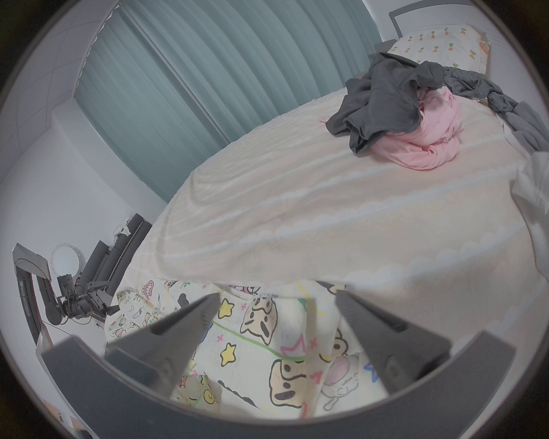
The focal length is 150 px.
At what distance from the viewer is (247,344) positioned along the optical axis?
9.8 cm

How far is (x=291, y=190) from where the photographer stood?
0.838ft

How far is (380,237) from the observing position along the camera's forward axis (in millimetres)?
129

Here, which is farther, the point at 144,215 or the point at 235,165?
the point at 144,215

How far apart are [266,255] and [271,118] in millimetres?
1393

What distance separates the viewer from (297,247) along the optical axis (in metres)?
0.17

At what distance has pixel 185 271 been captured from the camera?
0.891 feet

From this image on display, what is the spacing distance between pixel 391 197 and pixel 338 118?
0.21 metres

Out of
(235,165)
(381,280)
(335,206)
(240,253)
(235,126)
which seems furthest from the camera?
(235,126)

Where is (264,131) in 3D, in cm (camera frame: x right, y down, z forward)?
(-5.1, -49.4, 74.8)

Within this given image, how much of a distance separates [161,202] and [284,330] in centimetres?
272.7

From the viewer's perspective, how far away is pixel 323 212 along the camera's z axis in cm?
18.8

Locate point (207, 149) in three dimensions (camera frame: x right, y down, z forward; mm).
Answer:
(-733, -780, 1456)

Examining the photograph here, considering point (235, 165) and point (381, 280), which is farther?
point (235, 165)

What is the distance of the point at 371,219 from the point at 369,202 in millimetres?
26

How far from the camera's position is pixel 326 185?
0.22 metres

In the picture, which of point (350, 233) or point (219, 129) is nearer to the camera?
point (350, 233)

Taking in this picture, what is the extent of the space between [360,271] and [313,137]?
1.187ft

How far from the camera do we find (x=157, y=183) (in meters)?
1.83

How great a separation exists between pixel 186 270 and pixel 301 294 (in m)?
0.26

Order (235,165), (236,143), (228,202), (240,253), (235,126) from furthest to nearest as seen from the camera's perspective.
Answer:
1. (235,126)
2. (236,143)
3. (235,165)
4. (228,202)
5. (240,253)

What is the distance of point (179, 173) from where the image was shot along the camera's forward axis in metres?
1.71

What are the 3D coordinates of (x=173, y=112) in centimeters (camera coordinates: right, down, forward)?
(-102.7, -109.3, 111.4)
